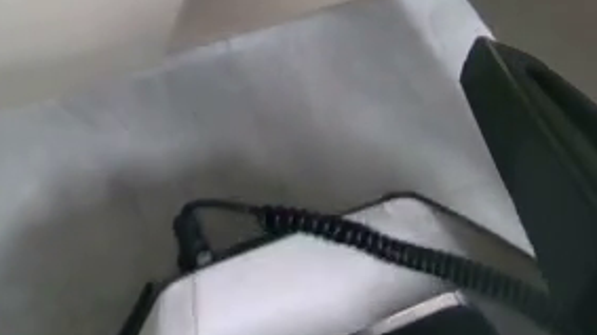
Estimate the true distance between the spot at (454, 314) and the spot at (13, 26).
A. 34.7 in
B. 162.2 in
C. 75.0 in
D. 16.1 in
D. 16.1 in
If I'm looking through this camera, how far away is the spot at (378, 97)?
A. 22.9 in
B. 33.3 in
B. 33.3 in
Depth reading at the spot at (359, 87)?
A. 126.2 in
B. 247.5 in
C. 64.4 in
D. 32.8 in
D. 32.8 in
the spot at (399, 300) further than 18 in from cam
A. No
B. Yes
B. Yes
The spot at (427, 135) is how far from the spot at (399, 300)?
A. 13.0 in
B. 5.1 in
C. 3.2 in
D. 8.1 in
A. 13.0 in
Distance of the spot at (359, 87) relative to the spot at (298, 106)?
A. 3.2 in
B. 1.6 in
A. 3.2 in
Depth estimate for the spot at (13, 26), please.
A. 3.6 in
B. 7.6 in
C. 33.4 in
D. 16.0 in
D. 16.0 in
